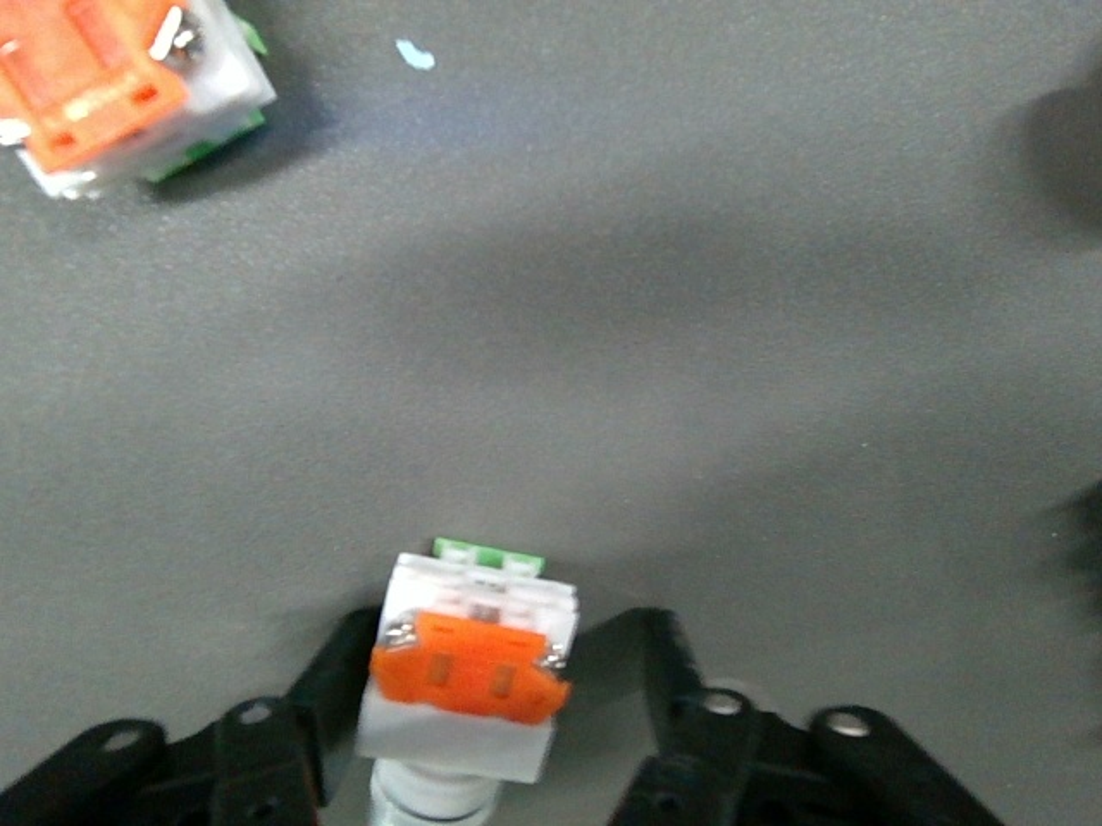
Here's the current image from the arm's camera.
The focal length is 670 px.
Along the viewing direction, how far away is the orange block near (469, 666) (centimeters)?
12.3 centimeters
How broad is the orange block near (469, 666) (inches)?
0.7 inches
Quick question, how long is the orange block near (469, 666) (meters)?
0.035 meters
